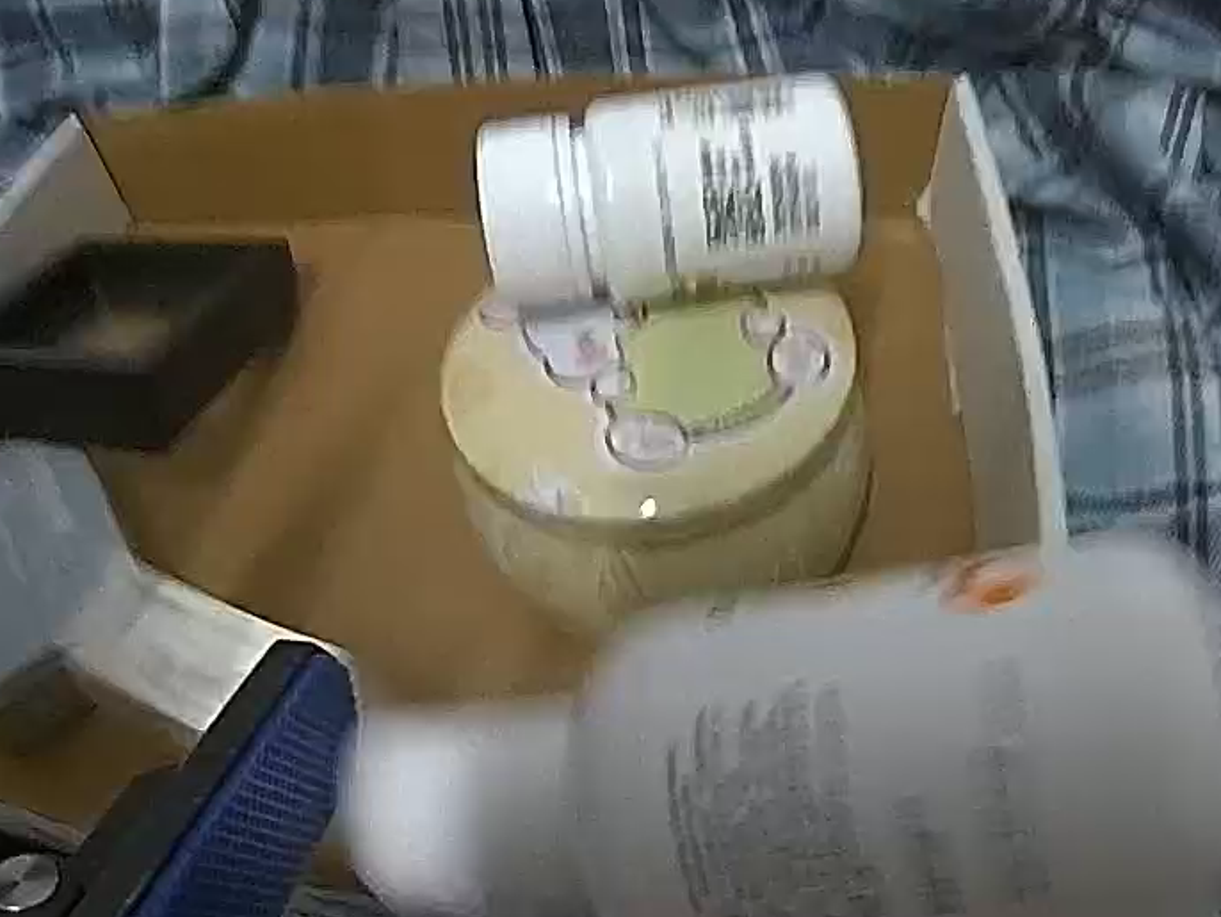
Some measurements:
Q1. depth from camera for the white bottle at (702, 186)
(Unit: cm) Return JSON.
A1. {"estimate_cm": 16.1}

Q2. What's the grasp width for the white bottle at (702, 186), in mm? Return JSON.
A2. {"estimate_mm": 31}

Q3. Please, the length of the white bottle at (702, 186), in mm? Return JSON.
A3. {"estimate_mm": 57}

